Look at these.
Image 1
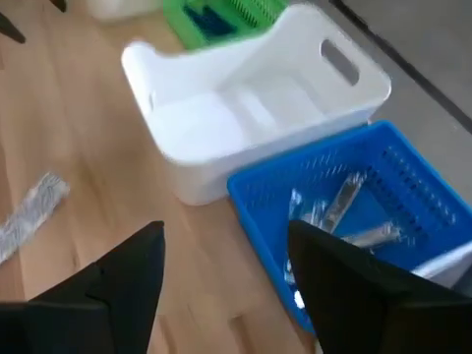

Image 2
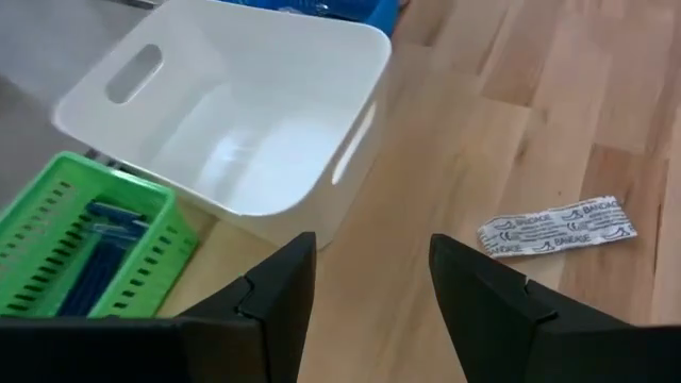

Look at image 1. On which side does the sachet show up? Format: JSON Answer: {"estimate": "left"}
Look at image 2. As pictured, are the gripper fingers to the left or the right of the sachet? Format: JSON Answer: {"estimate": "left"}
